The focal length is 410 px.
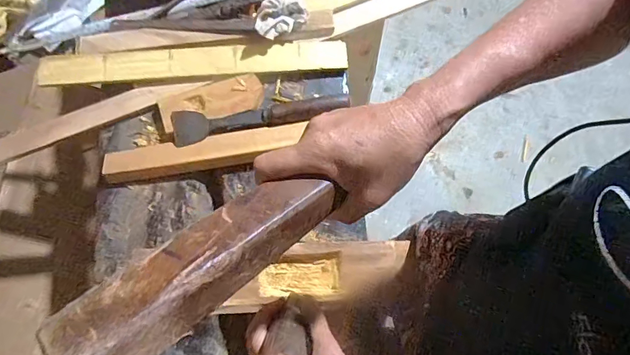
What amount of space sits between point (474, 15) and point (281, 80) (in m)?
1.16

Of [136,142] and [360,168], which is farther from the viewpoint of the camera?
[136,142]

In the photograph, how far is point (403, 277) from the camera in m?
0.55

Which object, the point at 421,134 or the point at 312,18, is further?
the point at 312,18

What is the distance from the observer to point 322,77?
2.166 ft

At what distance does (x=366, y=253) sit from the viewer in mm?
552

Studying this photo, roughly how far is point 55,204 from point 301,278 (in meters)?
0.69

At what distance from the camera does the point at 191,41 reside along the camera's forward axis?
648 millimetres

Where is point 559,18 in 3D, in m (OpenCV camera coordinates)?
(0.166, -0.108, 0.279)

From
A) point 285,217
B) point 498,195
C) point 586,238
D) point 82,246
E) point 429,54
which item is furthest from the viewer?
point 429,54

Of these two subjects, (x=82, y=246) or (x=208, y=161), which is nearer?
(x=208, y=161)

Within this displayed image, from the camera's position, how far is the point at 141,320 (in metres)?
0.21

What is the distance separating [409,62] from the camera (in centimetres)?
145.4

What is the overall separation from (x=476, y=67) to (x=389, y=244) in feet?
1.06

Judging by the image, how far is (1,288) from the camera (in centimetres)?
81.9

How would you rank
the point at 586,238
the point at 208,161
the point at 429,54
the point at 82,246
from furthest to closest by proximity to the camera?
the point at 429,54 → the point at 82,246 → the point at 208,161 → the point at 586,238

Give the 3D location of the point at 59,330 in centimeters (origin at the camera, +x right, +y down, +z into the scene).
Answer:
(-12.6, 7.5, 20.2)

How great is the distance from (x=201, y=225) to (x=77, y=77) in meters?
0.51

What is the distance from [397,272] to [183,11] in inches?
21.23

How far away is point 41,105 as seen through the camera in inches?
38.90

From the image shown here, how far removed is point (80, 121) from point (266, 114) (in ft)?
0.95

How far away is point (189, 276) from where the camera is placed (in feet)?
0.74

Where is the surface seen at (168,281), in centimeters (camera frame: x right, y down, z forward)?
(-7.9, 5.6, 22.1)
